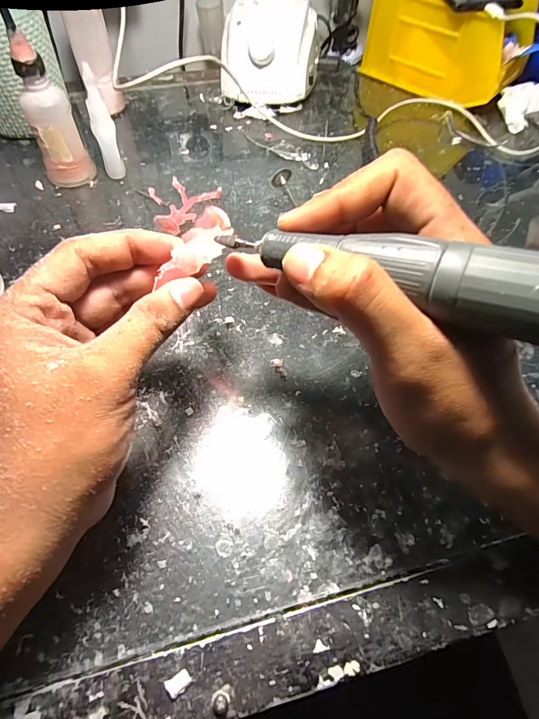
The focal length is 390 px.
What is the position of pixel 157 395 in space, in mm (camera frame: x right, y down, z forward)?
(-73, 24, 251)

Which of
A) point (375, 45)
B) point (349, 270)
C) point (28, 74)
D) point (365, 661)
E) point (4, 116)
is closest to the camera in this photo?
point (349, 270)

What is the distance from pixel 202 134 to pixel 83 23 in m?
0.140

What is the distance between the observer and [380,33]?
1.532 ft

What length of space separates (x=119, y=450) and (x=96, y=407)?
0.069 feet

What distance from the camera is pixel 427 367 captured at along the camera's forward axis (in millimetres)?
133

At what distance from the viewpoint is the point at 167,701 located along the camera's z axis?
17.3 centimetres

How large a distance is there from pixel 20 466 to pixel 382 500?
180 millimetres

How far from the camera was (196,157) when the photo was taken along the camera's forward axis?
1.316ft

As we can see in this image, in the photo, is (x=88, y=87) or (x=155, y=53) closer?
(x=88, y=87)

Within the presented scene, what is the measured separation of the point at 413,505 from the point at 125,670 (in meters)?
0.166

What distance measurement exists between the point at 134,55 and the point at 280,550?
60.2 centimetres

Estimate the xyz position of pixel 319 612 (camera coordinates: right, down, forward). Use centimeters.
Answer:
(2.5, 12.6, 19.4)

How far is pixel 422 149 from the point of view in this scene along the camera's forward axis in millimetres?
420

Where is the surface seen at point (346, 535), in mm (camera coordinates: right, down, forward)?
(42, 95, 211)

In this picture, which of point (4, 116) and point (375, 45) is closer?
point (4, 116)

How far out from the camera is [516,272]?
0.116m

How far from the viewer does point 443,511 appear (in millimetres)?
220

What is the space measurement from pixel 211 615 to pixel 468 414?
0.154 meters

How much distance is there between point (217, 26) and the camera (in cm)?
45.7

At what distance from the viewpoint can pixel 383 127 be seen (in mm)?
444

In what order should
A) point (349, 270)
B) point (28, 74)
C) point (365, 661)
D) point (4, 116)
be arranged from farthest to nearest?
1. point (4, 116)
2. point (28, 74)
3. point (365, 661)
4. point (349, 270)

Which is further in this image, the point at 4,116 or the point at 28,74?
the point at 4,116
